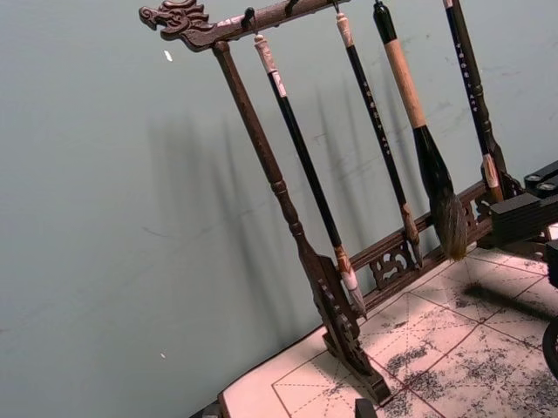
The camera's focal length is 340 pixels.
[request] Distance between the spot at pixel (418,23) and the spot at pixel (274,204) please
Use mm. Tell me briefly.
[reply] About 284 millimetres, straight-line.
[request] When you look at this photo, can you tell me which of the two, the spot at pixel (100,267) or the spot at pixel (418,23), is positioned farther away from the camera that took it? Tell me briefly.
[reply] The spot at pixel (418,23), I'd say.
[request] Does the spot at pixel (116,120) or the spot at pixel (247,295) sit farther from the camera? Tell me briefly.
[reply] The spot at pixel (247,295) sits farther back.
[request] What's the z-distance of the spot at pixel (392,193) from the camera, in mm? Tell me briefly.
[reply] Estimated at 428 millimetres.
